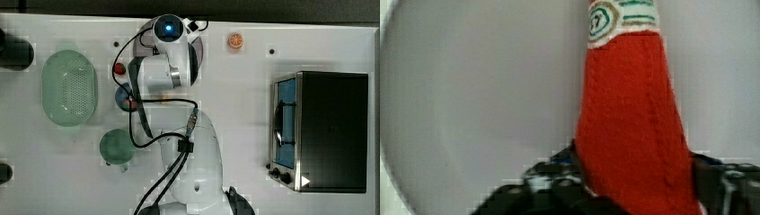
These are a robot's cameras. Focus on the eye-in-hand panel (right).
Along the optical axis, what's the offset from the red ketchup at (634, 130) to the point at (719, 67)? Around 33 millimeters deeper.
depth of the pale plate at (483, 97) 178 millimeters from the camera.
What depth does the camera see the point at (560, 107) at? Somewhere near 179 millimeters.
